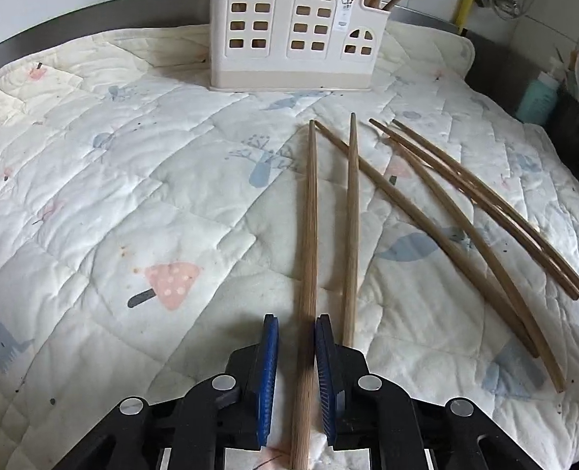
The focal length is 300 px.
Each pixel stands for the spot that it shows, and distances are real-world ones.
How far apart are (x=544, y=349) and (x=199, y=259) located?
0.196 m

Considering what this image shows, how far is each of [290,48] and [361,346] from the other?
0.277 m

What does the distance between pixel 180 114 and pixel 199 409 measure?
0.804 feet

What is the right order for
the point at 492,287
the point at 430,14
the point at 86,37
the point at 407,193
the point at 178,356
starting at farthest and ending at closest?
the point at 430,14 → the point at 86,37 → the point at 407,193 → the point at 492,287 → the point at 178,356

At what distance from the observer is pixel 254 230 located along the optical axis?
0.532 ft

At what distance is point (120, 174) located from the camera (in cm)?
18.3

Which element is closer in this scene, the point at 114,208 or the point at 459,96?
the point at 114,208

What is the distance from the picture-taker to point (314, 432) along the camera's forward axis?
0.099 meters

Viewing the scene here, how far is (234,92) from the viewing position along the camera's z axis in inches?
11.17

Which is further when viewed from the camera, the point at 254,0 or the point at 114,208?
the point at 254,0

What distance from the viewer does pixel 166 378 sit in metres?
0.106

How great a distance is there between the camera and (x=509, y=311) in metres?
0.140

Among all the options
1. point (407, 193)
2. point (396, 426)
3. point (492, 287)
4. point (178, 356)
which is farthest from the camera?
point (407, 193)

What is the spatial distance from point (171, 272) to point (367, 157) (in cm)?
16.5

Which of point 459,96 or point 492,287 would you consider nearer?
point 492,287

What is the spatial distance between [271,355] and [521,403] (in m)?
0.135

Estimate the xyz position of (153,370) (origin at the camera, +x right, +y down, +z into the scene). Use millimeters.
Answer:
(-57, 55, 107)

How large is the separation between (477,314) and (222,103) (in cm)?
26.6

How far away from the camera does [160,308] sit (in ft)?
0.411

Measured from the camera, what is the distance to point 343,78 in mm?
308

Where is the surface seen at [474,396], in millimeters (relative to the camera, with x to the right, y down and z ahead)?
(88, 76, 109)

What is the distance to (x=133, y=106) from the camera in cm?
25.3

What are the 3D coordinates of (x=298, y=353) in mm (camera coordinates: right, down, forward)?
(4, 50, 120)
